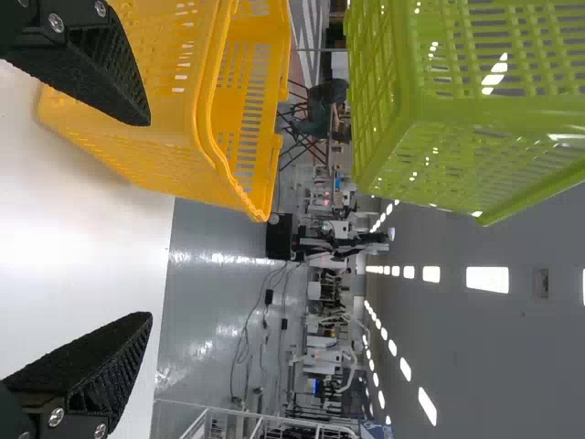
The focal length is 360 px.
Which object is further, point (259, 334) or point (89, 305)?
point (259, 334)

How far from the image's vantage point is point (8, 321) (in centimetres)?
33.4

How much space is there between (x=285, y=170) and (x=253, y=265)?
1.99 m

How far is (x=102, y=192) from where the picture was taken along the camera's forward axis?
44.7 centimetres

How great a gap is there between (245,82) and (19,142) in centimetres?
32.3

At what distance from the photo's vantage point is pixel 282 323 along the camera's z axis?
6.07m

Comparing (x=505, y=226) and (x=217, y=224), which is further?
(x=505, y=226)

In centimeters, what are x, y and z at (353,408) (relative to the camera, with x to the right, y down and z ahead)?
(125.1, 422.8, 790.5)

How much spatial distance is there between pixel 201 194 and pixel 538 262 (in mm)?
3539

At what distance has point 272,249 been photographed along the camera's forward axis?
14.778 feet

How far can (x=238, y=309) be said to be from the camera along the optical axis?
352.6 cm

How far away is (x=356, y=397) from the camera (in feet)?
26.08

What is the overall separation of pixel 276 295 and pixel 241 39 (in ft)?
16.53

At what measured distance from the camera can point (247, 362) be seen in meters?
3.94

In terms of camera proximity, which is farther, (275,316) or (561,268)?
(275,316)

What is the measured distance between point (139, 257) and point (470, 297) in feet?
15.99

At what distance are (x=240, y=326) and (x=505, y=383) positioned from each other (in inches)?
107.23

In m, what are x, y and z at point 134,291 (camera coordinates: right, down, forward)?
(-0.241, 0.110, 0.534)

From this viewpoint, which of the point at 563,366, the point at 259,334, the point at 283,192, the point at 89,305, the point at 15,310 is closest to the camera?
the point at 15,310

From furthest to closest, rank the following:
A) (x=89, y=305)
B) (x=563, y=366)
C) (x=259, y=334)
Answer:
(x=259, y=334) > (x=563, y=366) > (x=89, y=305)

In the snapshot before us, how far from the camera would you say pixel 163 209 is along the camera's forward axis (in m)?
0.59

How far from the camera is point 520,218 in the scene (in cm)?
349.5

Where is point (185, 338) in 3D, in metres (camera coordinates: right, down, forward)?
(-0.735, 0.803, 2.369)
